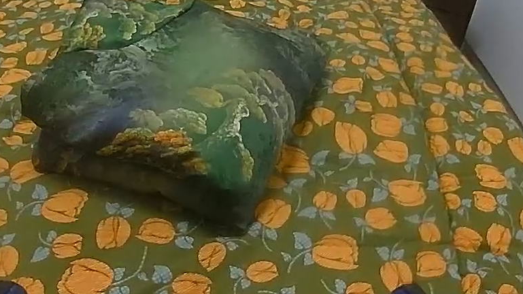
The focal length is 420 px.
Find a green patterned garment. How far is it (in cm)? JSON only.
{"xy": [183, 102], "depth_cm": 37.5}
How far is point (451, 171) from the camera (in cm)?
45.9
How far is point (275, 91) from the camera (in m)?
0.418
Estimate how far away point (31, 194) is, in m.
0.413
